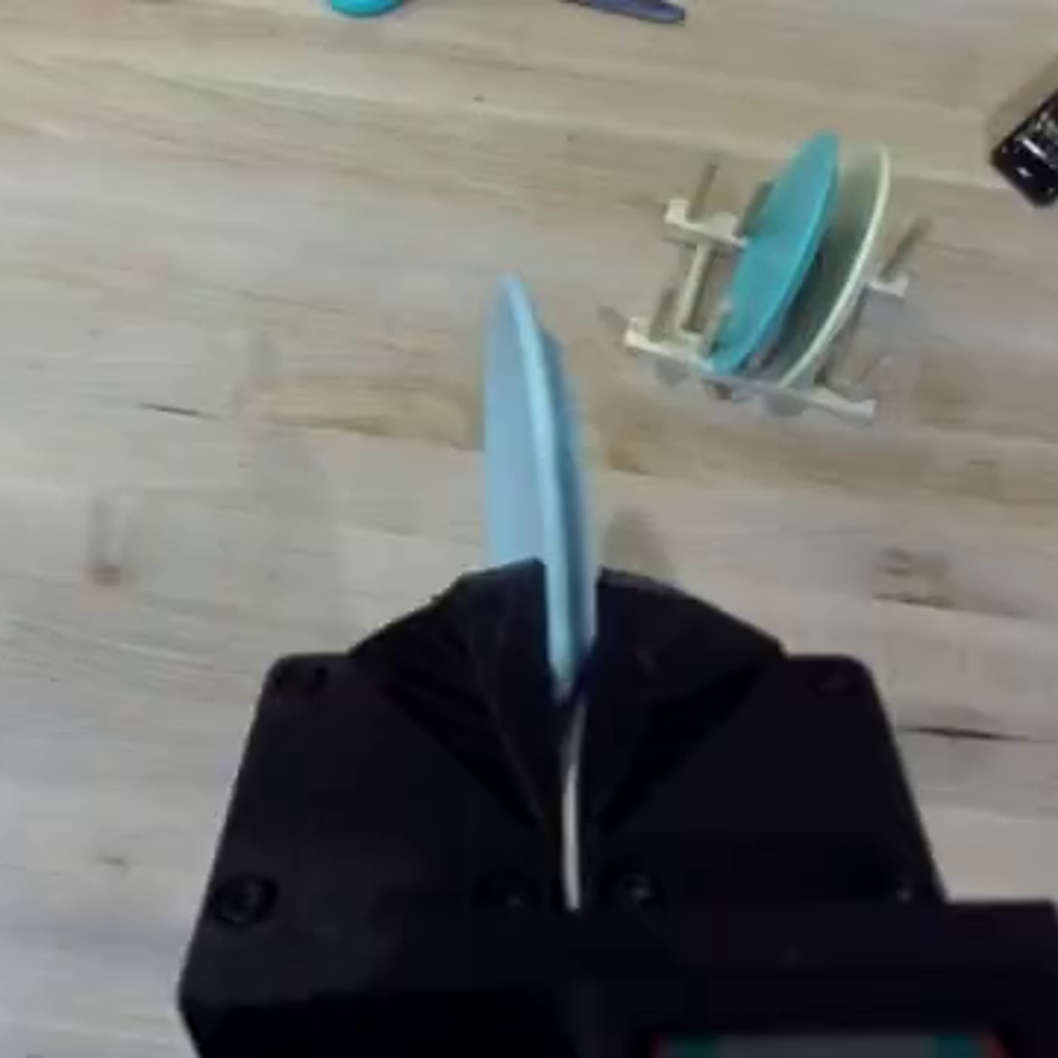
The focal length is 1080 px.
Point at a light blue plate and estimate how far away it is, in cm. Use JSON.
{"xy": [789, 221], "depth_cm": 46.1}
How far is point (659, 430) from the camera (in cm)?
53.2
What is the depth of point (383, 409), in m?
0.529
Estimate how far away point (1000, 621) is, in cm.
51.6
